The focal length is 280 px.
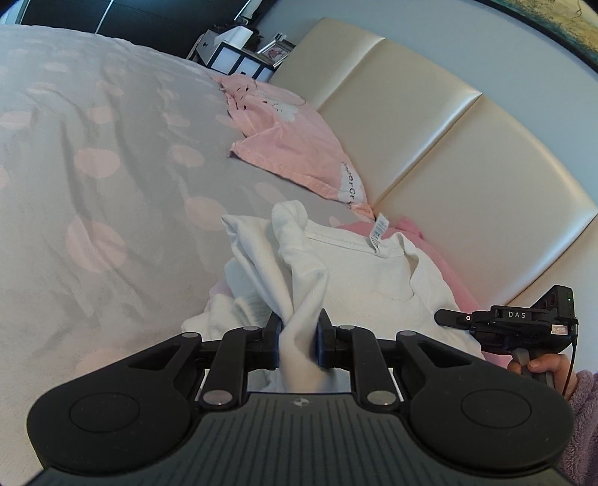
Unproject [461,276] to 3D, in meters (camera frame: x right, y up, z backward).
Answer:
(0.411, -0.069, -0.629)

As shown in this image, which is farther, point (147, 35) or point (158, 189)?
point (147, 35)

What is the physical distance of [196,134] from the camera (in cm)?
50.1

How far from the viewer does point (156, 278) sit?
9.61 inches

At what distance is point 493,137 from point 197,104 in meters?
0.79

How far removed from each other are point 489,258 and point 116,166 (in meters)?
0.78

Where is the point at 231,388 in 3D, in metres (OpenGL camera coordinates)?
(-0.017, -0.035, -0.063)

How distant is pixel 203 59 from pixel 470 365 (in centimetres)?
159.5

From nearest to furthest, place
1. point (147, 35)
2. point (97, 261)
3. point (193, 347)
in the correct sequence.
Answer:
point (193, 347)
point (97, 261)
point (147, 35)

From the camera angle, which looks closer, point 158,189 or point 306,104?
point 158,189

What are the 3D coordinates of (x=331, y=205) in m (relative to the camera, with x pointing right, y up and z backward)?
(0.076, 0.106, -0.660)

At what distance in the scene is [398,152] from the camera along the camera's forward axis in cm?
78.0

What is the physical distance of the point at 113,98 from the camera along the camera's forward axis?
397 millimetres

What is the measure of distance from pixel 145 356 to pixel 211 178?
1.297ft

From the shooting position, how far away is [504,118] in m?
0.55

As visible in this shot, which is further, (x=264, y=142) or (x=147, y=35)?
(x=147, y=35)

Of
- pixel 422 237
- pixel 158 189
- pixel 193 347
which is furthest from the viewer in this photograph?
pixel 422 237

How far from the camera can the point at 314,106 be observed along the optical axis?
40.09 inches

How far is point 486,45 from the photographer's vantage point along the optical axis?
603mm

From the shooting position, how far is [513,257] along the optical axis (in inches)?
21.01

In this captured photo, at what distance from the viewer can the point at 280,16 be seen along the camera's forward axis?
1.42 meters

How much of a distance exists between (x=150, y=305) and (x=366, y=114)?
0.90 meters
